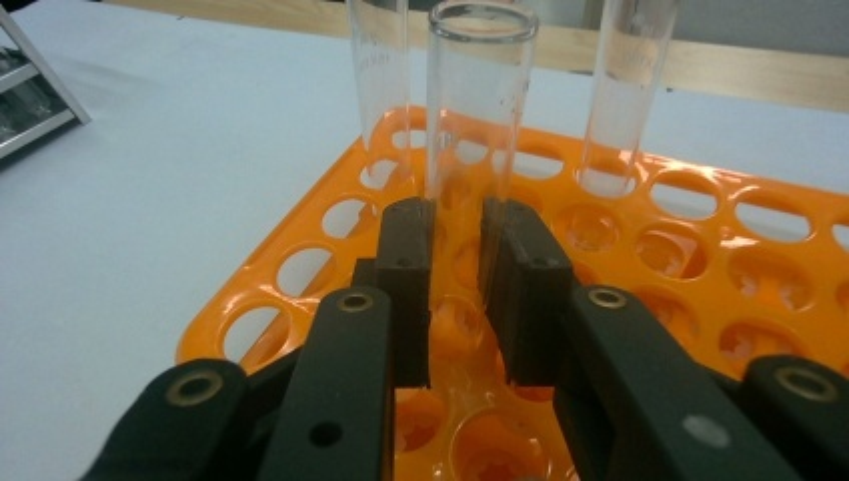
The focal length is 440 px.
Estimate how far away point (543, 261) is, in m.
0.080
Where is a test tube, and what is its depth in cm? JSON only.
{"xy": [637, 21], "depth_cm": 9.0}
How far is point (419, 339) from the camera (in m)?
0.083
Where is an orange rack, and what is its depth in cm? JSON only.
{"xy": [717, 241], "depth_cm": 11.6}
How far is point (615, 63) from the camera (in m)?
0.099
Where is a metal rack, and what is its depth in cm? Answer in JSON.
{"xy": [33, 91], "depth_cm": 25.7}
